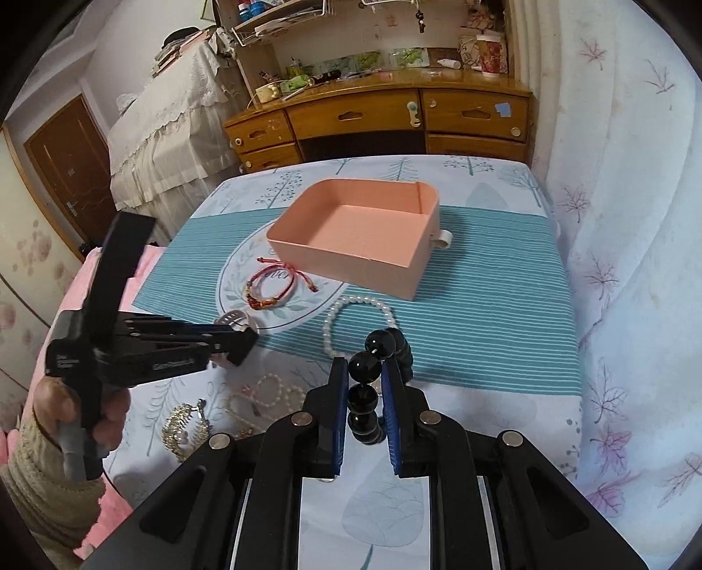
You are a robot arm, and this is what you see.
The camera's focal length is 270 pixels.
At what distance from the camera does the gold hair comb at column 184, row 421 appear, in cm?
22.6 centimeters
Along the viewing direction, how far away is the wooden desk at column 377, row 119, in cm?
75.9 centimeters
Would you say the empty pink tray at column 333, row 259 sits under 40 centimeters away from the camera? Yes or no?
Yes
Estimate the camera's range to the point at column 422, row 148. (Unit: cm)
80.7 centimeters
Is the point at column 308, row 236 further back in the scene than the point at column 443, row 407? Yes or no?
Yes
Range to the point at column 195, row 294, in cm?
33.7 centimeters
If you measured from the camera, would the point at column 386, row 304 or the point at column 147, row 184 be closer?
The point at column 386, row 304
